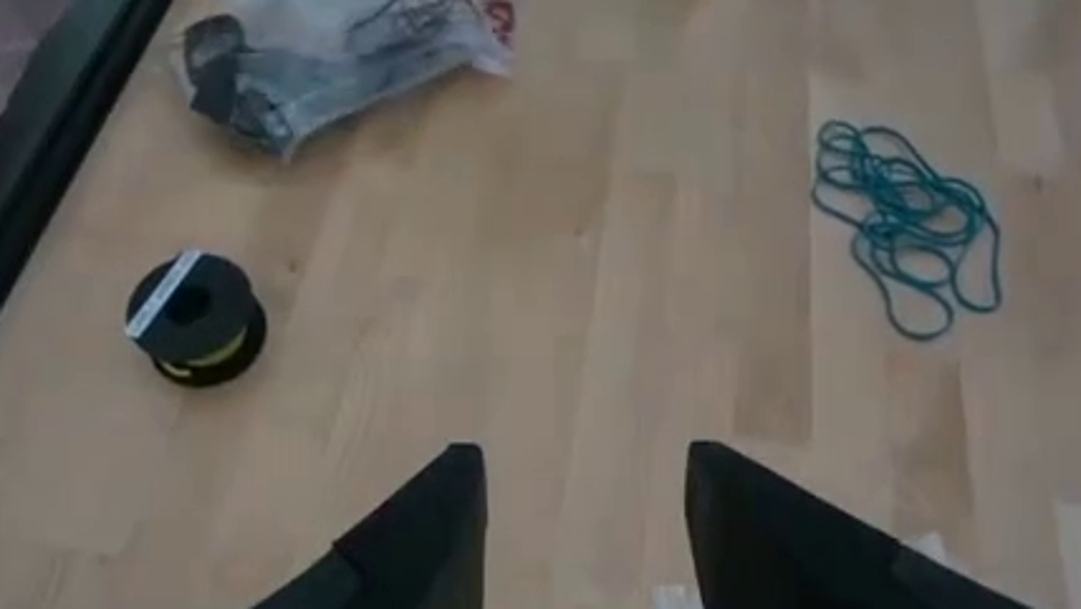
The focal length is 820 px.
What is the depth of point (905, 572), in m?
0.069
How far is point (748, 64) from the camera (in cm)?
58.3
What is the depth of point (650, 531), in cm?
41.9
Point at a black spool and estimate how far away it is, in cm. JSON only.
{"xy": [195, 329], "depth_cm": 43.4}
